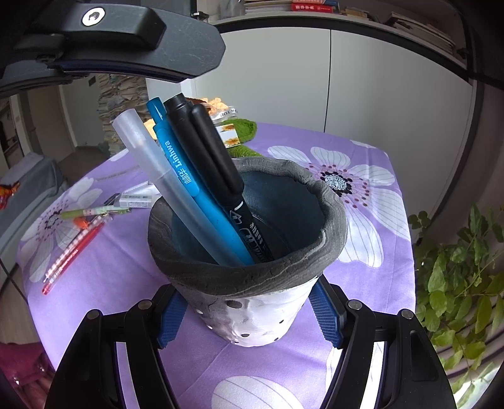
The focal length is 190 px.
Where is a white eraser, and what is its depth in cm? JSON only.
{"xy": [135, 197], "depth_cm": 21.2}
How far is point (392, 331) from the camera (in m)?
0.06
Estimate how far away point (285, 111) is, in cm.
58.9
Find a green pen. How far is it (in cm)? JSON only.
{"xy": [91, 213], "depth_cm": 19.4}
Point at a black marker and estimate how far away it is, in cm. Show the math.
Location: (214, 170)
Endpoints: (206, 186), (237, 171)
Size in the image = sqrt((237 - 206)**2 + (186 - 171)**2) = 34 px
Real size ~ 1.2 cm
Distance from the camera = focal length * real size / size in the image = 190 * 1.2 / 34 = 6.7 cm
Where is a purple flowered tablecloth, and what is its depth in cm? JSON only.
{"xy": [372, 220], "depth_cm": 19.3}
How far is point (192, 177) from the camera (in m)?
0.07
